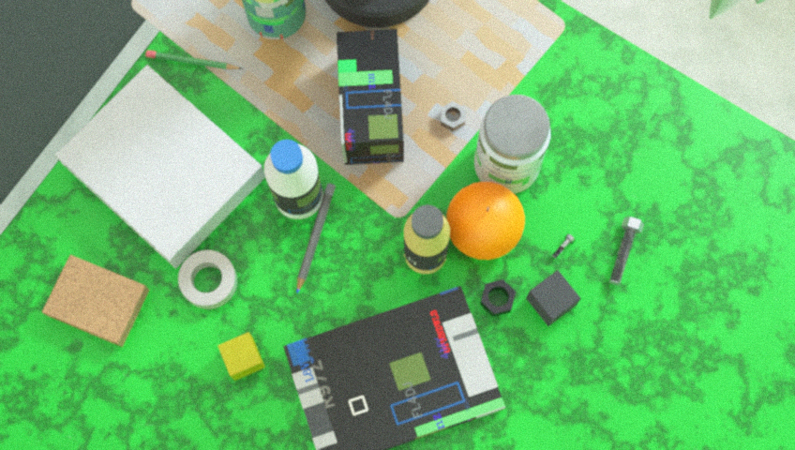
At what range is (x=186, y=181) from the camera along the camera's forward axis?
1247mm

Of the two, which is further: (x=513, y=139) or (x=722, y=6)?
(x=513, y=139)

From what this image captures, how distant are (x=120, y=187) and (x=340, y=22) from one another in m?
0.298

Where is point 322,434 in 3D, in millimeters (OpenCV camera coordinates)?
(-73, 206, 1202)

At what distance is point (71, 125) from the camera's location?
208.2 cm

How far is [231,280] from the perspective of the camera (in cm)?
123.9

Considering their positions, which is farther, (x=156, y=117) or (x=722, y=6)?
(x=156, y=117)

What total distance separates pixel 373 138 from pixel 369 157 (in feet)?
0.156

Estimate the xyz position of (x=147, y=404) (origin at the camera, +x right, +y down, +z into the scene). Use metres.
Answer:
(-0.250, 0.180, 1.226)

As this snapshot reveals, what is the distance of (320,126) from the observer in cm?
130.1

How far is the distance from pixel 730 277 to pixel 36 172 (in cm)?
125.3

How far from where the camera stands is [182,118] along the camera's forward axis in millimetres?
1265

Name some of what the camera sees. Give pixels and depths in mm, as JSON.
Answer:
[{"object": "bottle", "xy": [426, 239], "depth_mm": 1154}]

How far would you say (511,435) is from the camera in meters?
1.215

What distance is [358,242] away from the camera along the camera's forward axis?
1.268 metres

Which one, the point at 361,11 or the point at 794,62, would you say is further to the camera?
the point at 794,62

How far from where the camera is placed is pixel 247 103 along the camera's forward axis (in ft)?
4.295

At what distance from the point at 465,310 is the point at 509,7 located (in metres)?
0.343
